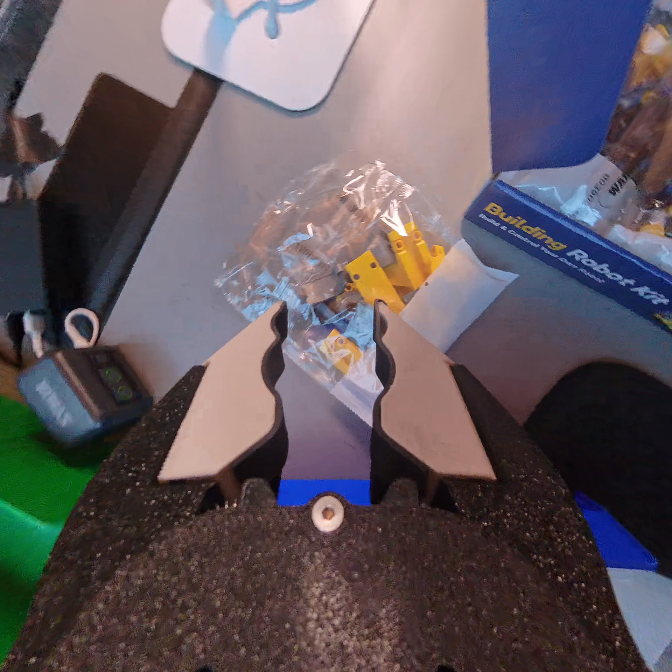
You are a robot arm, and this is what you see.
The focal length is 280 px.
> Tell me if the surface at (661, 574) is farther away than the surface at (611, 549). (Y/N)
Y.
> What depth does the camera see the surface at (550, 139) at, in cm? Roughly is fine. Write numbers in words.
Fourteen centimetres.
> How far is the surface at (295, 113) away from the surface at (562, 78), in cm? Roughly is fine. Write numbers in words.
Twenty-one centimetres.
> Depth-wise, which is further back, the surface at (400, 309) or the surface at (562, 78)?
The surface at (400, 309).
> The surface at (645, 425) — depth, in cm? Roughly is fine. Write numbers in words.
Twenty-two centimetres.
